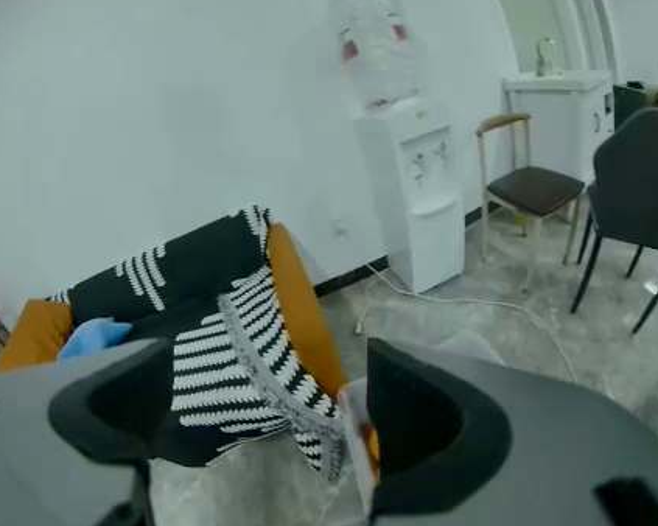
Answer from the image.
Query: I'm checking: pixel [265, 64] further than 400 mm from the camera?
Result: yes
Query: Is pixel [419, 84] or is pixel [287, 231] the farther one from the camera?
Result: pixel [287, 231]
Query: Tell me how far it is between pixel [209, 133] and pixel [89, 274]. [millimetres] Just the number.
Result: 987
Query: From this vantage point, how far off is pixel [212, 315] in millimetres? Just the number.
Result: 836
